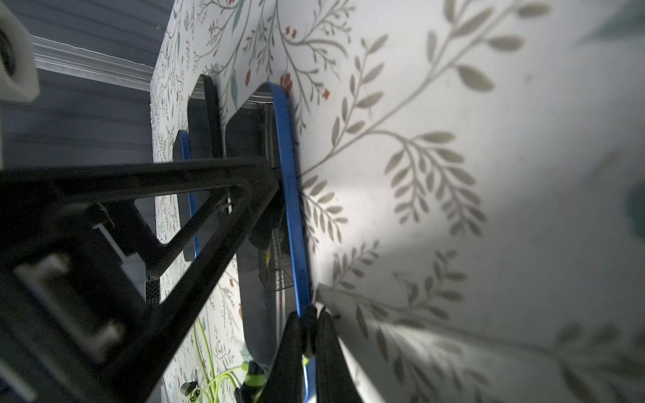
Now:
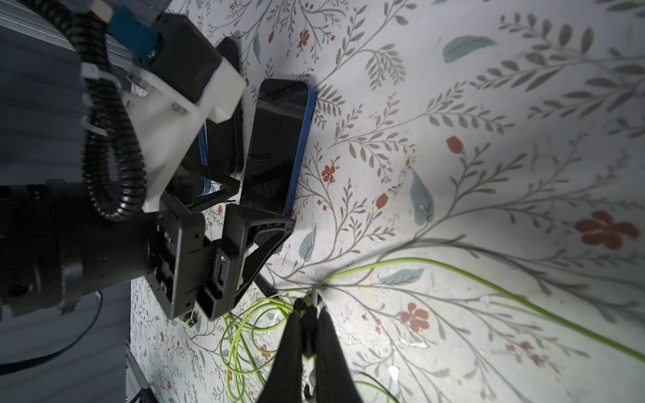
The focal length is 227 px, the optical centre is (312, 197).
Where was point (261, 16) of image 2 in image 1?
[237, 45]
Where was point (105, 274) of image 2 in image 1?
moved
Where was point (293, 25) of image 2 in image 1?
[271, 63]
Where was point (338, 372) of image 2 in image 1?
on the gripper
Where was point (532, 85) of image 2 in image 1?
out of view
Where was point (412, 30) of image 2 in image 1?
[507, 108]
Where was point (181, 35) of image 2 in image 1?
moved
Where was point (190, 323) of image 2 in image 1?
[193, 399]
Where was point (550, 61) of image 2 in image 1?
out of view
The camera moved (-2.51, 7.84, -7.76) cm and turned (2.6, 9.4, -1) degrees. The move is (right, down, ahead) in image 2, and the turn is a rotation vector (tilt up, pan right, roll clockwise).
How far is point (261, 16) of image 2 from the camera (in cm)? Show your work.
Match in image 1: (237, 45)
Lens distortion: small, but non-square pixels can throw off triangulation
Depth ≈ 23.1 cm
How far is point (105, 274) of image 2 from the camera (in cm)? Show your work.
Match in image 1: it moved, so can't triangulate
Depth ≈ 11.3 cm
